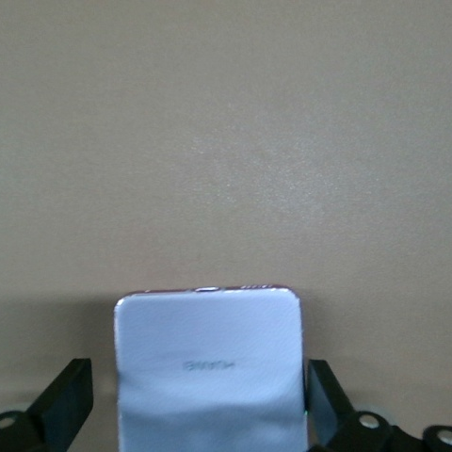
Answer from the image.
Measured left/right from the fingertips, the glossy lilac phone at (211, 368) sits 0.006 metres to the right.
